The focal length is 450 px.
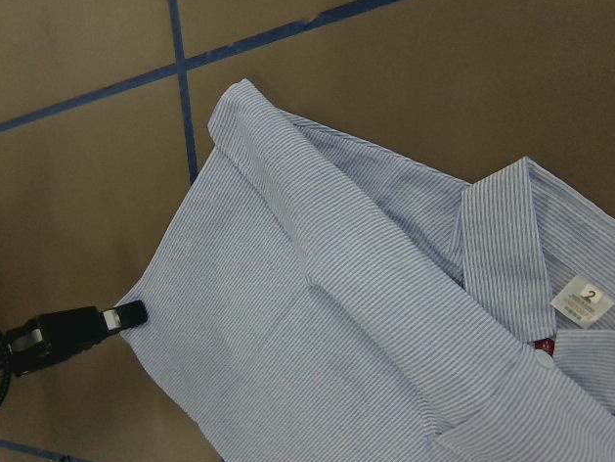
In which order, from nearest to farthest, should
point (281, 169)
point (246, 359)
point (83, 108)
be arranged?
point (281, 169)
point (246, 359)
point (83, 108)

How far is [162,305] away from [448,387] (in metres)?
0.256

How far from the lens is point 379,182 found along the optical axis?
0.315 meters

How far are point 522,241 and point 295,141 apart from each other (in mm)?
162

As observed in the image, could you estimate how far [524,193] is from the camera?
0.874ft

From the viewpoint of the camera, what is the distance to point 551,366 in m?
0.269

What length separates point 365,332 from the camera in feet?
1.079

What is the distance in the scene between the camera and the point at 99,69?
0.439 meters

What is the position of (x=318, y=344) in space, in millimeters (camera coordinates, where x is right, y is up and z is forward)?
(8, -87, 347)

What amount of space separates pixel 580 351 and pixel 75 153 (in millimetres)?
470

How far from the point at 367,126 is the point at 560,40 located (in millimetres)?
127

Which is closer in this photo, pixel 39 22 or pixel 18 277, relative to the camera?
pixel 39 22

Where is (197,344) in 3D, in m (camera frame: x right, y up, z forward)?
(-0.097, -0.099, 0.397)

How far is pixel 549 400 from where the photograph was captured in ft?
0.871

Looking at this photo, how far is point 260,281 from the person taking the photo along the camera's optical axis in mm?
366

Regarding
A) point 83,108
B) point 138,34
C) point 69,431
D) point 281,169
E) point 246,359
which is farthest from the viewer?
point 69,431

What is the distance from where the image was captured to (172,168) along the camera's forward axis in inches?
16.01

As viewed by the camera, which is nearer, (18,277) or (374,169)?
(374,169)

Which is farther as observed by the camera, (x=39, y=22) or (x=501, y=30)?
(x=39, y=22)

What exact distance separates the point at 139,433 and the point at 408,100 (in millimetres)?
401

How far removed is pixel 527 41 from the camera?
0.273m

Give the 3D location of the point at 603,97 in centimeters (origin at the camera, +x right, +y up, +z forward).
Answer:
(17.0, 7.7, 25.7)

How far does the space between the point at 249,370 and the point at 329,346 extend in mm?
77
